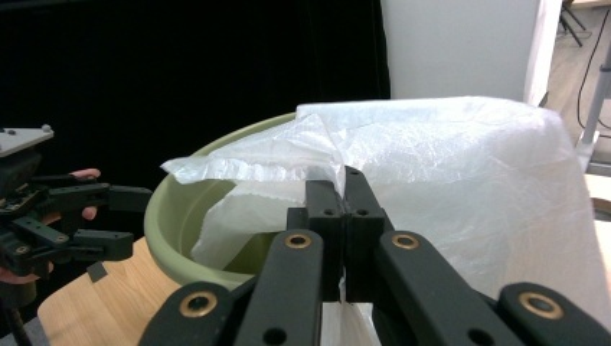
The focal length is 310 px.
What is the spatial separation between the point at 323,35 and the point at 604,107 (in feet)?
5.805

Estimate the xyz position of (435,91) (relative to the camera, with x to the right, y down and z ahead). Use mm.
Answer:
(763, -473, 1802)

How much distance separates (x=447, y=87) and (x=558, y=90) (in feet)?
3.732

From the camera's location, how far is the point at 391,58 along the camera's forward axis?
1870 millimetres

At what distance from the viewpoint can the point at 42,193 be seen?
272 mm

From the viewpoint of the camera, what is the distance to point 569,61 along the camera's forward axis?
269.5 centimetres

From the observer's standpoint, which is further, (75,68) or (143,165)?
(143,165)

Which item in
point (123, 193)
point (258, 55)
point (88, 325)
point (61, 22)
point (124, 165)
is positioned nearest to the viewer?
point (123, 193)

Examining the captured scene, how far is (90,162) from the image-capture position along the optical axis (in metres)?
1.048

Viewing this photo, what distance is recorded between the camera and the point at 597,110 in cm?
145.1

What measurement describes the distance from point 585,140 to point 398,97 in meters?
0.956

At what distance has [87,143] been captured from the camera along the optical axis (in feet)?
3.369

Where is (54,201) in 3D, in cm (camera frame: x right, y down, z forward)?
(-22.6, 2.5, 28.1)

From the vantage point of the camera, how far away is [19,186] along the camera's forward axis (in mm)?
256

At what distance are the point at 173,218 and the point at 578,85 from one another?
9.691ft

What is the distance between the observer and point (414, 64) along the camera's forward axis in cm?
180.2

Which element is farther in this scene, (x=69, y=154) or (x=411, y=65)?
(x=411, y=65)
